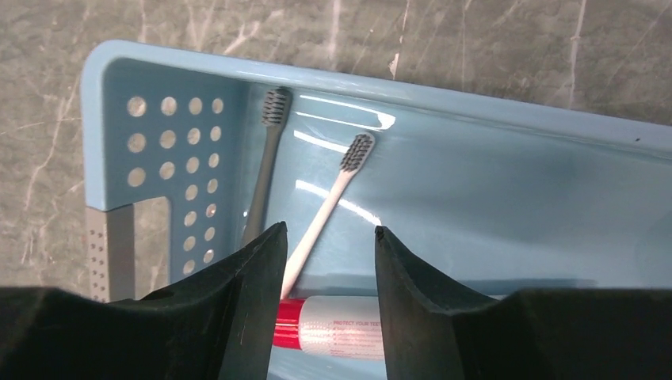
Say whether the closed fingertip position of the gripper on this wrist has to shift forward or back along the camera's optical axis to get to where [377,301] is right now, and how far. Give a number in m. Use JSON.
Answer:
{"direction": "forward", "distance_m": 0.039}

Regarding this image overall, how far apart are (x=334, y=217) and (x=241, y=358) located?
11.6 cm

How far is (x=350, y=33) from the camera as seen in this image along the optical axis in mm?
172

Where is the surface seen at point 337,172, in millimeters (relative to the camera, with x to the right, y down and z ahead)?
(-2, -9, 188)

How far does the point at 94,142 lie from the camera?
0.129m

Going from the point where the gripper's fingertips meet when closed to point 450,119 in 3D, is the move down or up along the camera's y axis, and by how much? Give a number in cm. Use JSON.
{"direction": "up", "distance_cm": 5.2}

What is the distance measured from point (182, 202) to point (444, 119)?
138mm

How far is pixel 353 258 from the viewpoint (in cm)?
19.7

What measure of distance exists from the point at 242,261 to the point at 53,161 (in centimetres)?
25.1

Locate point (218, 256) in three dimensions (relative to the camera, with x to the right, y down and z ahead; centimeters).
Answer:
(-7.5, 4.1, 20.9)

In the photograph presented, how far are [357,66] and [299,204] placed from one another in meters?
0.083

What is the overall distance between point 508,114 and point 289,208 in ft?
0.464

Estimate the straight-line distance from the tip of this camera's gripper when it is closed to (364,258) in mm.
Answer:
54

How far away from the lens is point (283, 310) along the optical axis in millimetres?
191

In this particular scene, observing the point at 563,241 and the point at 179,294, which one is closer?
the point at 179,294

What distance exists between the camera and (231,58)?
10.6cm

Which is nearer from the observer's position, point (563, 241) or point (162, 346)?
point (162, 346)

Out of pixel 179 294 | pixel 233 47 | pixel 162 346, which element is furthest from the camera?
pixel 233 47

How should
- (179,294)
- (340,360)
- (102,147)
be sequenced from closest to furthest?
(179,294), (102,147), (340,360)

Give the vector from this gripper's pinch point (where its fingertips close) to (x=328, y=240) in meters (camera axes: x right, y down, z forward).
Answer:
(-0.002, 0.011, 0.051)

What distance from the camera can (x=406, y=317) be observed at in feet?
0.232

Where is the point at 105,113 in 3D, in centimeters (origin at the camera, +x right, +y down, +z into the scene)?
(-8.7, -2.8, 12.5)

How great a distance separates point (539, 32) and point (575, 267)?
11.0 cm

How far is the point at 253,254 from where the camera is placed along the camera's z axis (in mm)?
104

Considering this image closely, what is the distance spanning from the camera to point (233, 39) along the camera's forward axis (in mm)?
191

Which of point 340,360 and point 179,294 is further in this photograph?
point 340,360

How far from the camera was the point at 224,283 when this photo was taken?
8.3 centimetres
